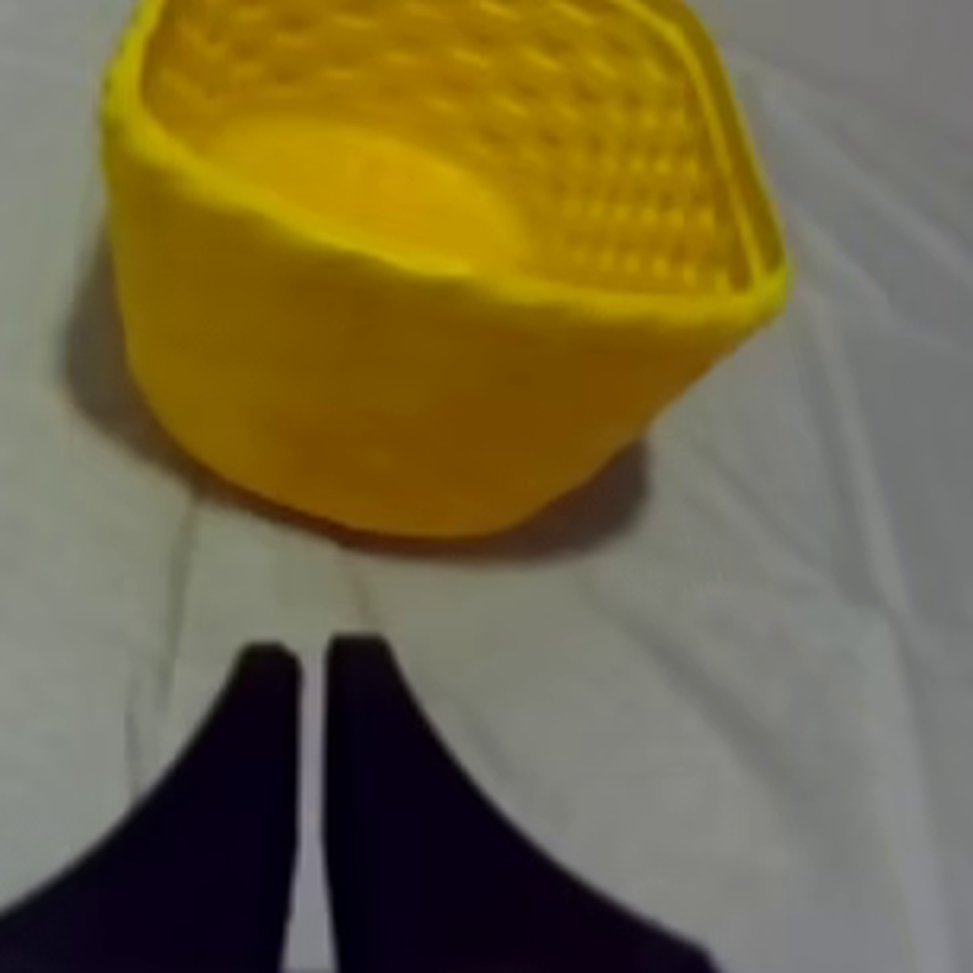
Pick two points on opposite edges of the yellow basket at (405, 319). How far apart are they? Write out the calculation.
True span ~ 16.0 cm
Edge pixels: (113, 67), (708, 364)
Apparent span = sqrt((708 - 113)**2 + (364 - 67)**2) = 665 px
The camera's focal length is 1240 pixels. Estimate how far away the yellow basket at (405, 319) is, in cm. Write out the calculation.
Distance from the camera = focal length * true span / apparent span = 1240 * 16.0 / 665 = 29.8 cm
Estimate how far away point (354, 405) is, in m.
0.297
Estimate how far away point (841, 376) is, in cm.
46.3
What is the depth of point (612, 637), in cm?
34.5
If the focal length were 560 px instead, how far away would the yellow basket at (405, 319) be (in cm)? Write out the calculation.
Distance from the camera = focal length * true span / apparent span = 560 * 16.0 / 665 = 13.5 cm
